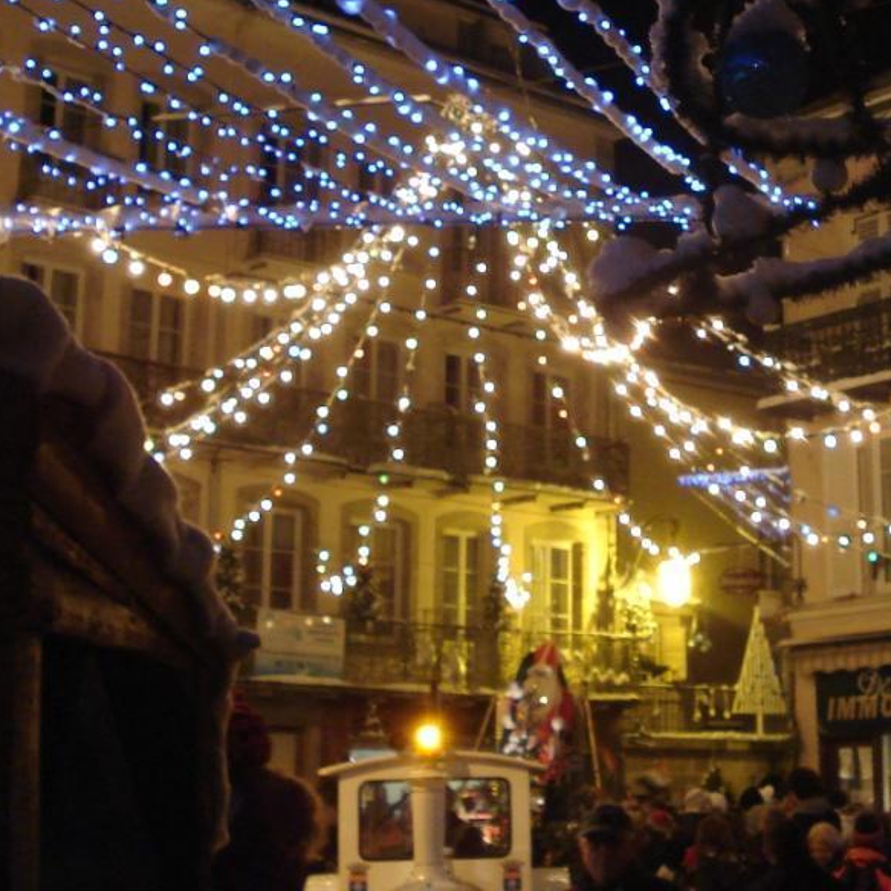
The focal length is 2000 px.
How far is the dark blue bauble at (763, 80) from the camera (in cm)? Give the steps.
Edge pixels: (717, 75), (809, 75)
True size ~ 26.3 cm
Size in the image = 809 - 717 = 92 px
Distance from the camera = focal length * true size / size in the image = 2000 * 26.3 / 92 = 571.7 cm
